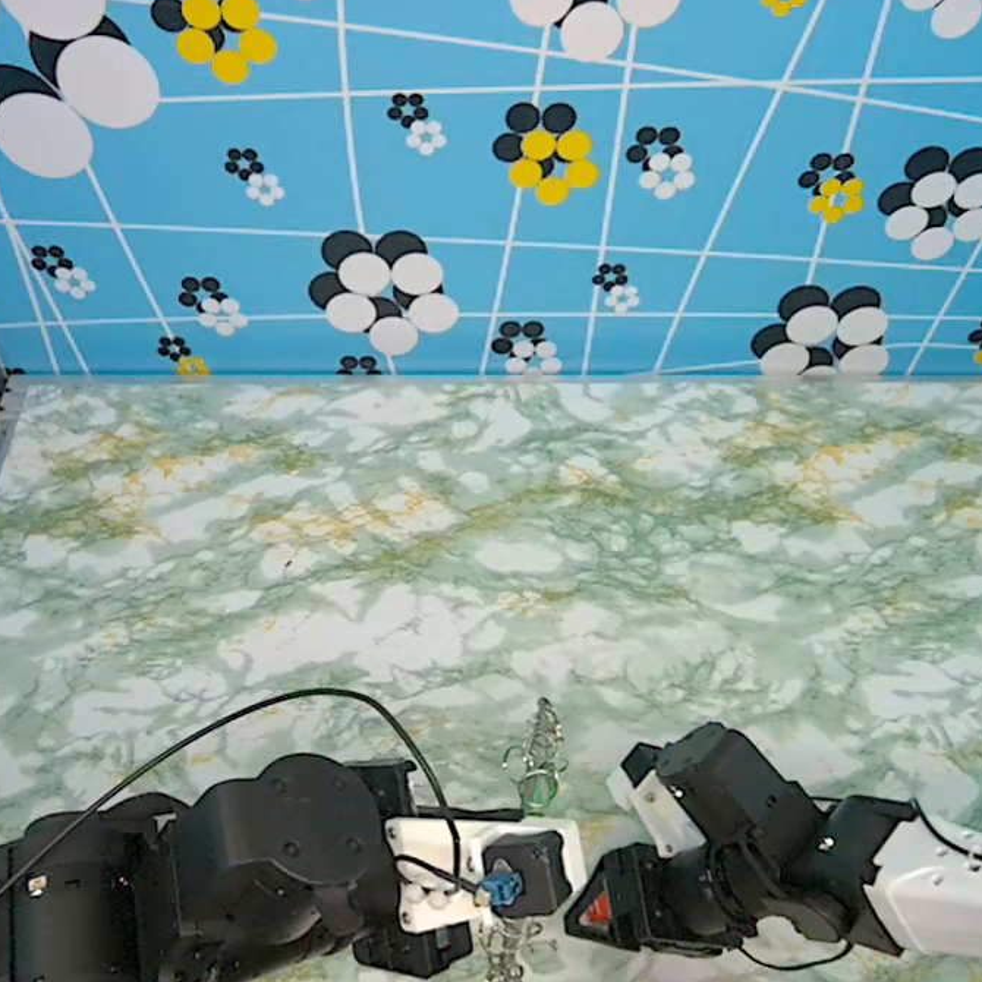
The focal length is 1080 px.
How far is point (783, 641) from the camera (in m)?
1.014
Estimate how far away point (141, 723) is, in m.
0.963
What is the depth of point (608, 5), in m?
0.933
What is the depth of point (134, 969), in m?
0.439
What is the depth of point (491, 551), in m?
1.084
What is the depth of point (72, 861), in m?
0.447
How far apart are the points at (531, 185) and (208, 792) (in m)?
0.800
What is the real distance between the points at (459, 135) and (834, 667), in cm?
61.1
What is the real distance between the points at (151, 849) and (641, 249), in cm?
84.3
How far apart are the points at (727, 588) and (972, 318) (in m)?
0.446
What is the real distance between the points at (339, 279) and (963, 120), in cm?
62.9
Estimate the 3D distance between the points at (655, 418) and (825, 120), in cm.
34.5
